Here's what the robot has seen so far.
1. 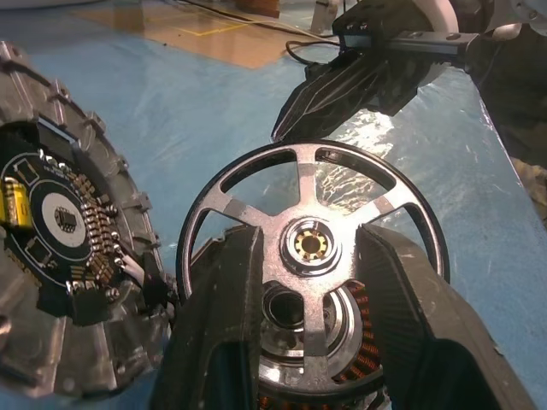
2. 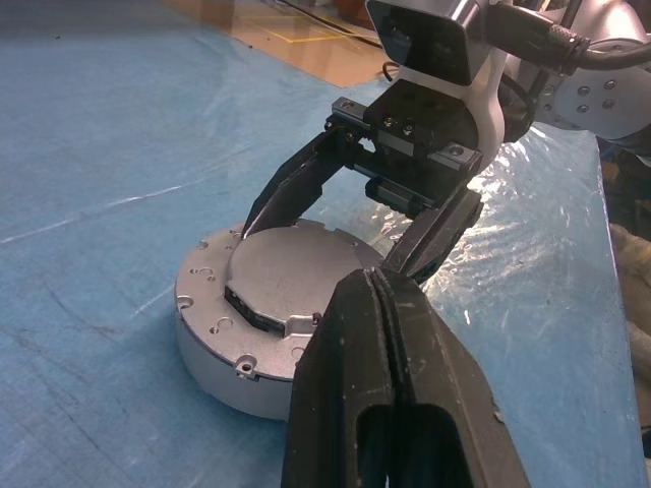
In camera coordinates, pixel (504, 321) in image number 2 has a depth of 24.1 centimetres.
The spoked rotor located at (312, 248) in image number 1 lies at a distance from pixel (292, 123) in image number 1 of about 8.4 centimetres.
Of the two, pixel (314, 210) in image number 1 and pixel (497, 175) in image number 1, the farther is pixel (497, 175) in image number 1.
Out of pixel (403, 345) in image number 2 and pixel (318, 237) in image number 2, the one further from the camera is pixel (318, 237) in image number 2.
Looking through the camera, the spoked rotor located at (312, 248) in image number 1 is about 9.9 centimetres away.
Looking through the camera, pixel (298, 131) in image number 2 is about 36.8 centimetres away.
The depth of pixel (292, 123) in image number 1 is 16.3 centimetres.
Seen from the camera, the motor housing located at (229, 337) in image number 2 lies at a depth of 13.9 centimetres.
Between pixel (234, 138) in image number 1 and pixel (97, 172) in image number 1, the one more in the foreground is pixel (97, 172) in image number 1.
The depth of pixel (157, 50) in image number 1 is 47.4 centimetres.
